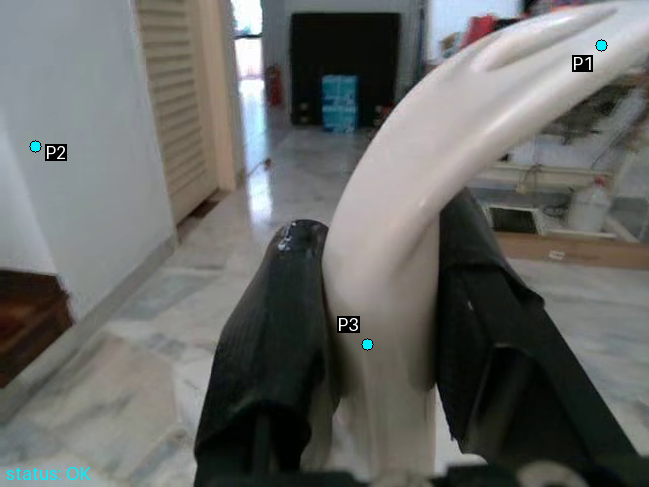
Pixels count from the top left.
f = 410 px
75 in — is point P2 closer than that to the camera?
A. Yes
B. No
A.
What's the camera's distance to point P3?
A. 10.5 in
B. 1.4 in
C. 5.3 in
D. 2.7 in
D.
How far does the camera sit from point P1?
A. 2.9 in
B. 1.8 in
A.
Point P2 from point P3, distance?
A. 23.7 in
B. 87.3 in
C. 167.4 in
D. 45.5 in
D.
